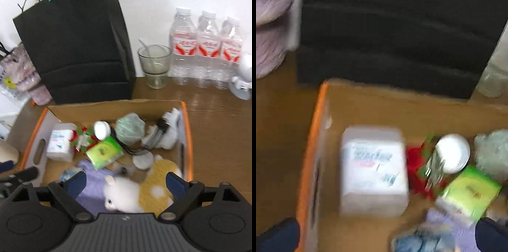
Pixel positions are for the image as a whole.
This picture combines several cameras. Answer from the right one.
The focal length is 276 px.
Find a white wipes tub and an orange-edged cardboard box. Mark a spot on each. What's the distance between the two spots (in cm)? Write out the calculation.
White wipes tub: at (373, 174), depth ≈ 25.7 cm
Orange-edged cardboard box: at (310, 170), depth ≈ 21.7 cm
Offset in the image plane ≈ 4.9 cm
Depth offset = 25.7 - 21.7 = 4.0 cm
Straight-line distance = √(offset in the image plane² + depth offset²) = √(4.9² + 4.0²) = 6.3 cm
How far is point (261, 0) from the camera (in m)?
0.273
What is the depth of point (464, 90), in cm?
38.6
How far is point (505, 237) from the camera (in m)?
0.107
